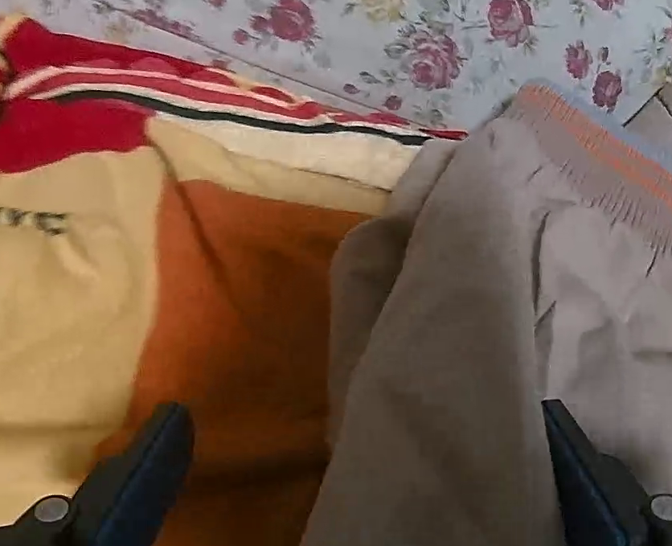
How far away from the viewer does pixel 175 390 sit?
0.489 feet

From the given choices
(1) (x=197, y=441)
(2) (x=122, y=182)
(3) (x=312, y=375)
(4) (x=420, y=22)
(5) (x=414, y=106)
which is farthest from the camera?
(5) (x=414, y=106)

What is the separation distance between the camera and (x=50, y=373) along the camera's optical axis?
14.0 centimetres

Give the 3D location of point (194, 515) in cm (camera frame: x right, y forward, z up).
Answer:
(-4.2, 12.8, -7.0)

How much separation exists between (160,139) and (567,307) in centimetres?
18.8

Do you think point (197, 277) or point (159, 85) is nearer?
point (197, 277)

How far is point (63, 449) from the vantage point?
12.7cm

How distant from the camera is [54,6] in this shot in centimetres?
22.0

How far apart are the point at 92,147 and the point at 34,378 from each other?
0.375 ft

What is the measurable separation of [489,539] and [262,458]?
0.259 ft

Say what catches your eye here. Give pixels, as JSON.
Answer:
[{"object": "beige jacket", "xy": [585, 358]}]

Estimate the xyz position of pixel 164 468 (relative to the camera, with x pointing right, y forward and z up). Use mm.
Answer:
(-36, 94, -40)

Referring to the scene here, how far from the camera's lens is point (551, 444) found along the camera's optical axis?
0.092 metres

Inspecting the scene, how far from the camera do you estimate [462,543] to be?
0.277 feet

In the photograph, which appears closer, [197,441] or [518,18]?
[197,441]

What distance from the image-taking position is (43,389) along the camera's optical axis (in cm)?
13.6

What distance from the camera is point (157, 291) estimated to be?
0.167 meters

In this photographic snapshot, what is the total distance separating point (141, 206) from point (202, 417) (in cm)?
9.0
